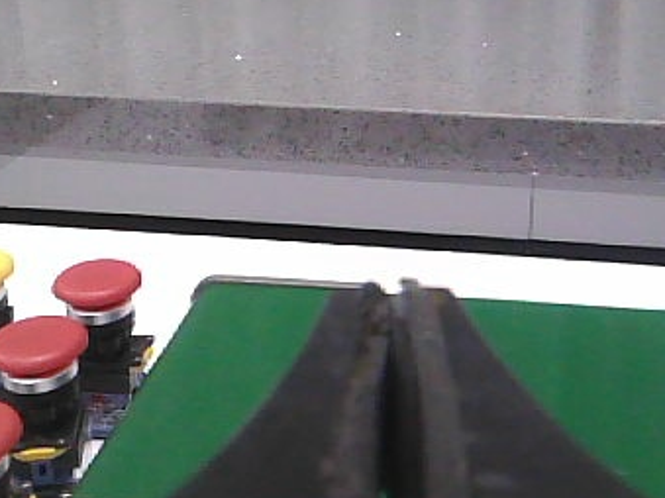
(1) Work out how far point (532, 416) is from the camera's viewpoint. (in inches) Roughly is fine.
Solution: 3
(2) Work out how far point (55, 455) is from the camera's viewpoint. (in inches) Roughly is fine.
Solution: 16
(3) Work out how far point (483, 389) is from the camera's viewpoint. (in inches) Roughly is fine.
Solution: 4
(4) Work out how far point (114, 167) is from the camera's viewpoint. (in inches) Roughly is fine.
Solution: 26
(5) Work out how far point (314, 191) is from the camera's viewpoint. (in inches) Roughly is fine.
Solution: 25
